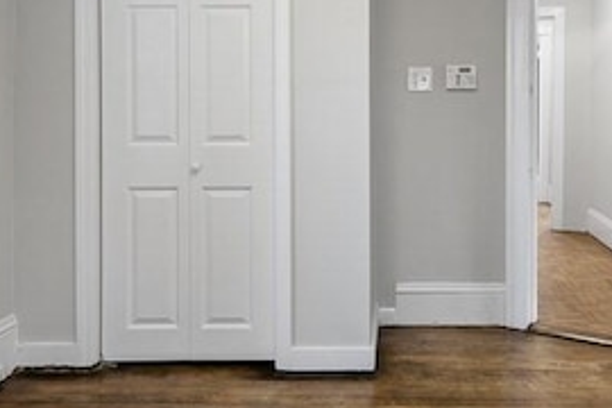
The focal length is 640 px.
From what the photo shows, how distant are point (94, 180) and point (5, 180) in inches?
13.7

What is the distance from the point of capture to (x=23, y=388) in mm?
2993

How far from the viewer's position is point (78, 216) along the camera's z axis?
3040 mm

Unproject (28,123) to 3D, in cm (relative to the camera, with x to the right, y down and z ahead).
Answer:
(-119, -38, 302)

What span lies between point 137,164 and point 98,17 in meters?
0.68

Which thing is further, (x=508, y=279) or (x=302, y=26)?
(x=508, y=279)

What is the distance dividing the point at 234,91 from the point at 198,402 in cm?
129

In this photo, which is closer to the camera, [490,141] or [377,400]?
[377,400]

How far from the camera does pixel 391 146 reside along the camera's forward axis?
11.2 feet

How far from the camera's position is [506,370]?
9.36 feet

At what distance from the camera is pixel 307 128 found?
2.83 metres

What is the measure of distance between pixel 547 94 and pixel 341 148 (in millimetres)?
4129

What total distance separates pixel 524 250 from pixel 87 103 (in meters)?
2.25

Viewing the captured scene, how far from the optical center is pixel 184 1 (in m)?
2.88

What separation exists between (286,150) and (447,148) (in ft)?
3.29

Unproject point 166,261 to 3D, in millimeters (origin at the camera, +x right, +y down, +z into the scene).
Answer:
(-599, 238, 3078)

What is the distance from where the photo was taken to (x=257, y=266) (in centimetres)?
302

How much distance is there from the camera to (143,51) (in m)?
2.94

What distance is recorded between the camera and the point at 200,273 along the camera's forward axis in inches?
121

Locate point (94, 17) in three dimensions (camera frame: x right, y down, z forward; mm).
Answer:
(-912, -839, 2918)

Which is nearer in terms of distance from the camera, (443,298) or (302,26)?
(302,26)
